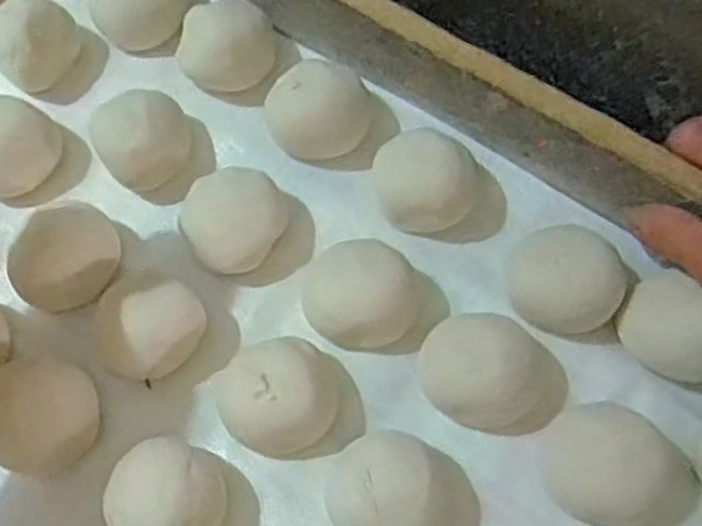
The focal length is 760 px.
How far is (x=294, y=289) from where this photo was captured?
1.299ft

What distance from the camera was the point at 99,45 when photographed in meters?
0.455

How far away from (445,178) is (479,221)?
0.039 metres

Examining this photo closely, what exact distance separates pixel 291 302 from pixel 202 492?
4.29 inches

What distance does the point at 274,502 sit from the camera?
1.196 feet

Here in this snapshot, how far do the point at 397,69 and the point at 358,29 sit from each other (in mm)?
30

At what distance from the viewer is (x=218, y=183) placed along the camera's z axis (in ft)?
1.276

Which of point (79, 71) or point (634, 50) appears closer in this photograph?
point (634, 50)

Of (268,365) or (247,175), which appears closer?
(268,365)

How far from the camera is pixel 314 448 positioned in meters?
0.370

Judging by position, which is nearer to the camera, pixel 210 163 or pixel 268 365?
pixel 268 365

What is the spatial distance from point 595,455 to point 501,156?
0.561 ft

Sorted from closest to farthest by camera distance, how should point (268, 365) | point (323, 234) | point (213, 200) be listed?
point (268, 365)
point (213, 200)
point (323, 234)

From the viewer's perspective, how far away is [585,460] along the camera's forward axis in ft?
1.114

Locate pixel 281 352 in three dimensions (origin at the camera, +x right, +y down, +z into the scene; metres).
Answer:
(-0.033, 0.041, 0.351)

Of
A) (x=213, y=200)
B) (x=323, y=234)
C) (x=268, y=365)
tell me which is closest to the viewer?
(x=268, y=365)

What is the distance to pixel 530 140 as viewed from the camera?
409mm

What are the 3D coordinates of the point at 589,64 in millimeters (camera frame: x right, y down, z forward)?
(122, -103, 411)

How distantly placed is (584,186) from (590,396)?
108mm

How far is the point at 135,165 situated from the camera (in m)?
0.400

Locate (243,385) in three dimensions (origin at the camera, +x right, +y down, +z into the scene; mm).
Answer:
(-50, 57, 351)

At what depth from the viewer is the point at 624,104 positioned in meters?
0.419

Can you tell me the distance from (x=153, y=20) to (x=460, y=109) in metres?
0.186
